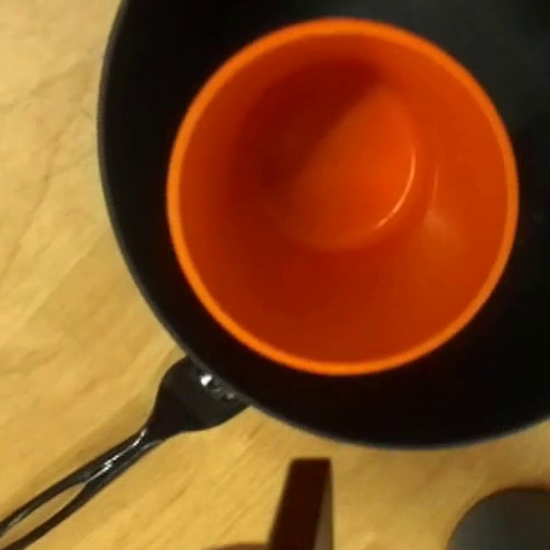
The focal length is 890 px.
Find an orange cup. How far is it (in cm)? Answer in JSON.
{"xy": [341, 168], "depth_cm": 27.7}
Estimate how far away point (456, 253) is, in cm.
22.6
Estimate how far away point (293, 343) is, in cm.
21.2
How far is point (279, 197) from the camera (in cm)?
27.4
